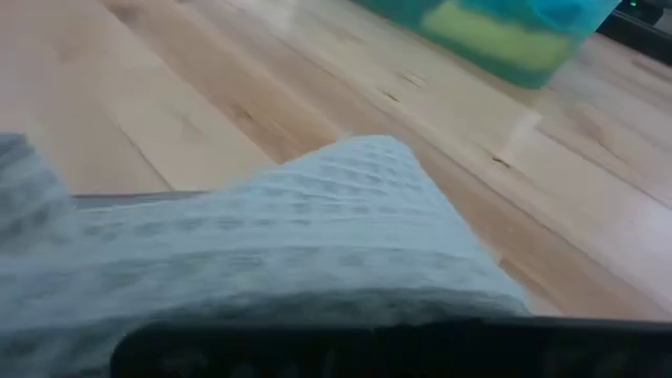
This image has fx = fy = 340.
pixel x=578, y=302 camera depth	14.3 cm
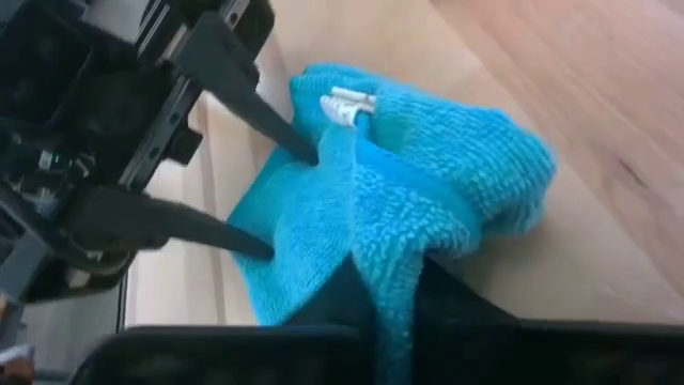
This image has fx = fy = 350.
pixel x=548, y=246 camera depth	8.6 cm
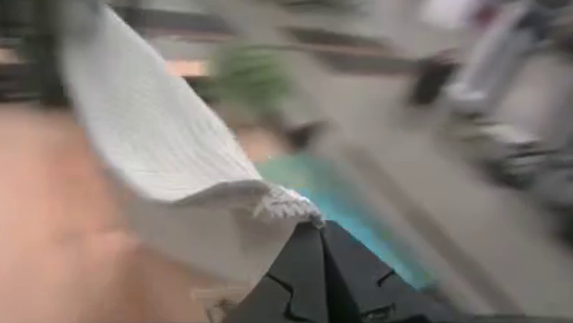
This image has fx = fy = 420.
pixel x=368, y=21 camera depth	495.3 cm
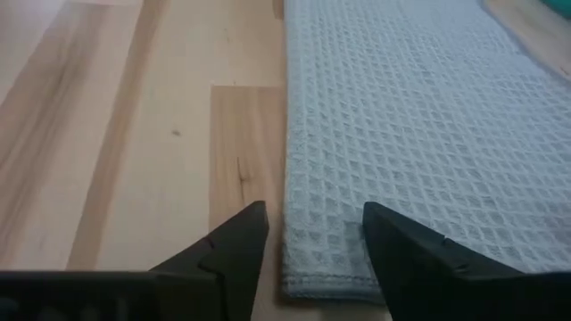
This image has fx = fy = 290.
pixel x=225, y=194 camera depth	10.4 cm
